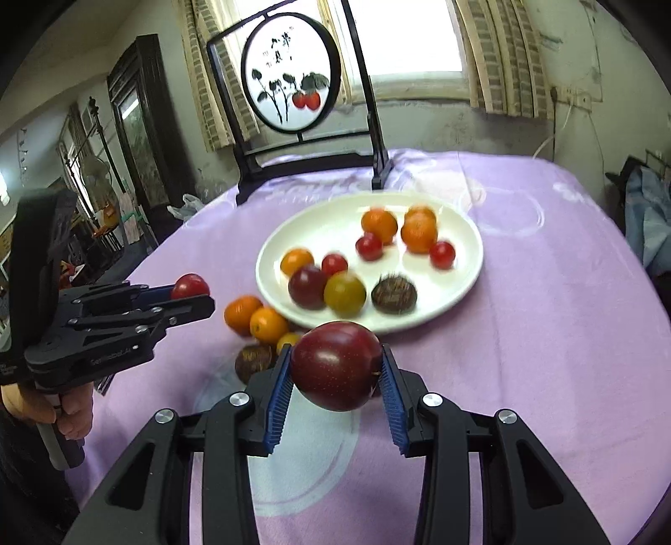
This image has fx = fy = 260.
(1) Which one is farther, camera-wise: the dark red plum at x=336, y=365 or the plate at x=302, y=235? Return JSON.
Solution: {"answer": "plate"}
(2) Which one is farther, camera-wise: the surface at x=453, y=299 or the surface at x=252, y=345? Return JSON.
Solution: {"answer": "surface at x=252, y=345"}
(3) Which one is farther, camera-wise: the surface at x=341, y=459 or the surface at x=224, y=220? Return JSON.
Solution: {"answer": "surface at x=224, y=220"}
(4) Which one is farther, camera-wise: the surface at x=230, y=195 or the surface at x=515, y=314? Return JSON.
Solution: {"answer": "surface at x=230, y=195"}
